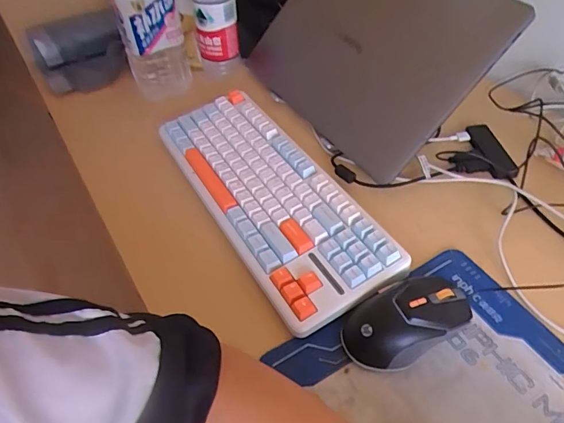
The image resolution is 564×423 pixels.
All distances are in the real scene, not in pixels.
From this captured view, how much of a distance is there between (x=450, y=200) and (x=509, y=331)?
16.1cm

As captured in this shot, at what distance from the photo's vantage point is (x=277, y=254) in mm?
435

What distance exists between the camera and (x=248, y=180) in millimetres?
510

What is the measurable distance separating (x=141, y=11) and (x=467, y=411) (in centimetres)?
60.5

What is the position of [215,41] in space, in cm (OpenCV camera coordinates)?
(-10.6, -27.3, 69.7)

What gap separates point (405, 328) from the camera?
1.213ft

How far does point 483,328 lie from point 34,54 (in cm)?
83.6

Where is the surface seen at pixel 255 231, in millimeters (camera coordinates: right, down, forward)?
(-28, 21, 457)

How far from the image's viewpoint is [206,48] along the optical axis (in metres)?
0.720

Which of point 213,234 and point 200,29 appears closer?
point 200,29

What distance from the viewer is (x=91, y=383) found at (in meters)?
0.255

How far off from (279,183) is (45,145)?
1.117 m

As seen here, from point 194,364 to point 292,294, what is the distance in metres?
0.128

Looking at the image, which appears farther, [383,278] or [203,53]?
[203,53]

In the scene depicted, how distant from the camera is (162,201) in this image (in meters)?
0.853

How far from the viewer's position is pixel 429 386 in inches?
14.36

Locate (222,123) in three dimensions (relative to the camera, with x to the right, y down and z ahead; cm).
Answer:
(-8.1, -11.9, 58.9)

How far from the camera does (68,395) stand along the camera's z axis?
0.812 ft

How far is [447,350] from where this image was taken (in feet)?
1.276

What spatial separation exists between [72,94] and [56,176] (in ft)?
2.541

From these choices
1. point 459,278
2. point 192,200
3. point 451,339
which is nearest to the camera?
point 451,339

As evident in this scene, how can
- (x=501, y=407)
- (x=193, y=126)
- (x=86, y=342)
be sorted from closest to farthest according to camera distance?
(x=86, y=342), (x=501, y=407), (x=193, y=126)

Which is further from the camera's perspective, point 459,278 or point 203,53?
point 203,53
